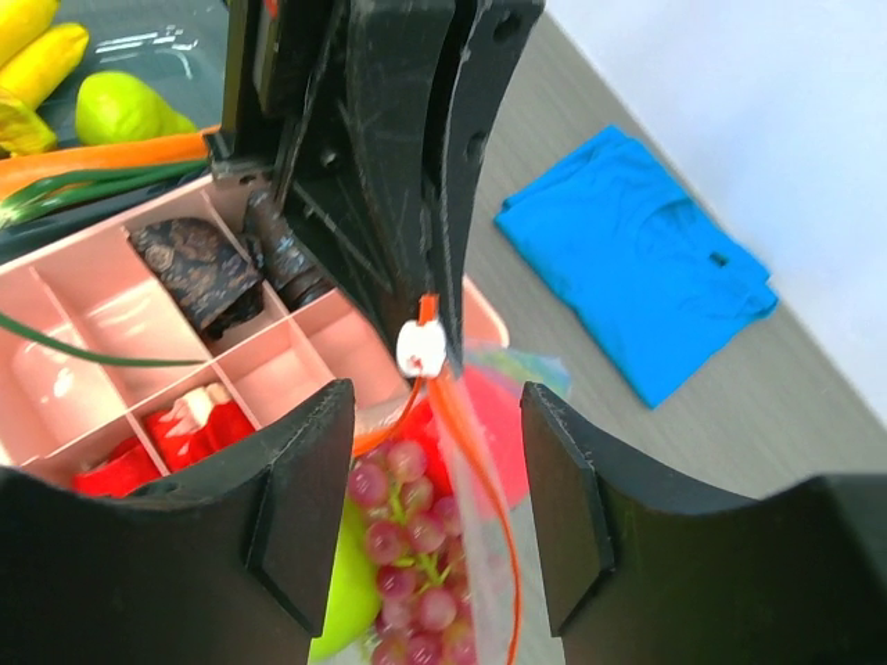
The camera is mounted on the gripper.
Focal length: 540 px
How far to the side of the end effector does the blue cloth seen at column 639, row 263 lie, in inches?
right by 7.7 inches
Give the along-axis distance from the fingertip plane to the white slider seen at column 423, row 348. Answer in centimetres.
~1.5 centimetres
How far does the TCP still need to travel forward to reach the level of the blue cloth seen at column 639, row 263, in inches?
~12.5 inches
